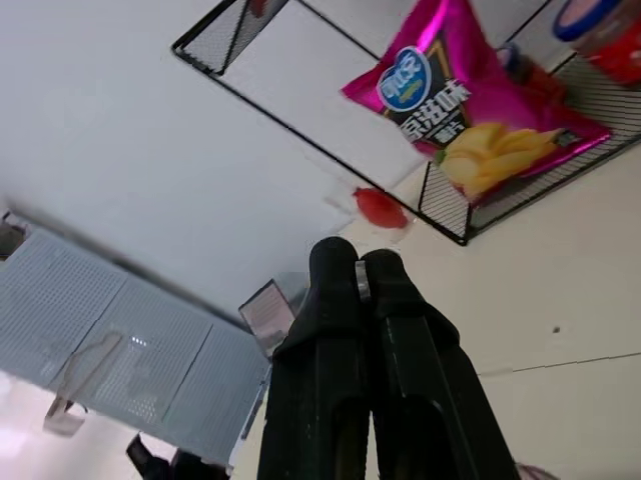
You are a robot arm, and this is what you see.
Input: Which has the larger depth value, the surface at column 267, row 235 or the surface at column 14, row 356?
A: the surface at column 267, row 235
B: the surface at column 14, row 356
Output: B
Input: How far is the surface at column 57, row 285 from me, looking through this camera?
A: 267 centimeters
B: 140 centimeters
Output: B
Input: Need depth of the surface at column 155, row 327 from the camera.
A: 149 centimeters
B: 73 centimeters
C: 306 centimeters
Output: A
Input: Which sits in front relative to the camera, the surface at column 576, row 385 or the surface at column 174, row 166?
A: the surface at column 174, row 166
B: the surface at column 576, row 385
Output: B
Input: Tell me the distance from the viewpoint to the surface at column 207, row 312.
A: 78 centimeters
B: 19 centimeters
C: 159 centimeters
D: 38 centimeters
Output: C
